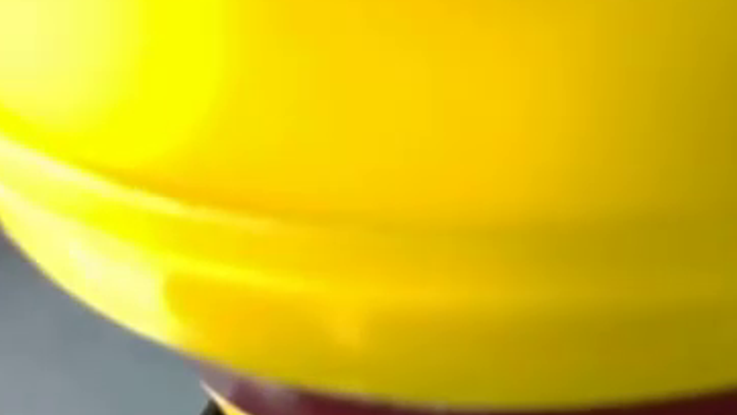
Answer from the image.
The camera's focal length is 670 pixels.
Along the camera's viewing axis, the point at (21,279) is 35cm out.
From the look of it, the point at (104,411) is 29cm from the camera.
In the real scene, the point at (137,352) and the point at (104,411) are separated by 3cm, point to point.
The camera is separated from the point at (137,352) by 31cm.
Seen from the camera, the point at (31,407) lies at a depth of 30cm.
